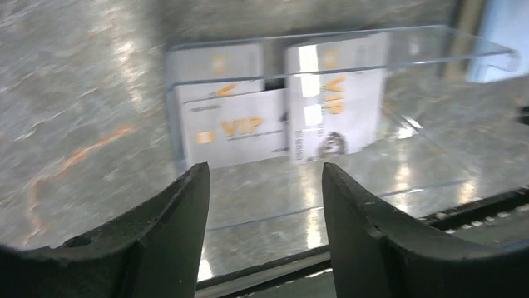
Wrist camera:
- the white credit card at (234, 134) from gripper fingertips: 0.10 metres.
